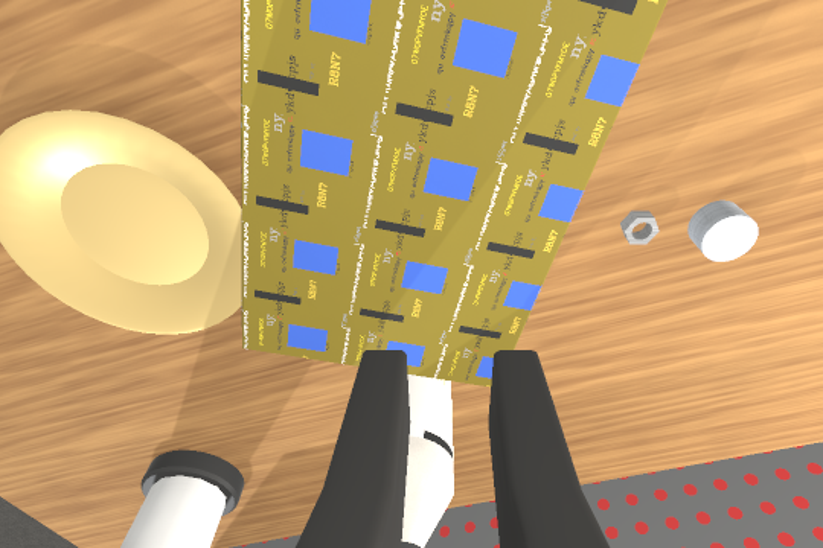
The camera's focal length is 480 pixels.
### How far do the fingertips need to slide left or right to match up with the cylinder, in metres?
Right by 0.169 m

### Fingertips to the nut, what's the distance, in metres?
0.252 m

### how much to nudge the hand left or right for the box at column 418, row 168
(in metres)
Left by 0.012 m

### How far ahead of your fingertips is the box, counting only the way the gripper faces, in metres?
0.119 m

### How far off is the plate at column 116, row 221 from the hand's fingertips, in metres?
0.296 m

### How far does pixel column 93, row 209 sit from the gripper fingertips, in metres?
0.302 m

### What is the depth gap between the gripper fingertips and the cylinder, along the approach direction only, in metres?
0.188 m

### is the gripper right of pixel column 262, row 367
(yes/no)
Yes

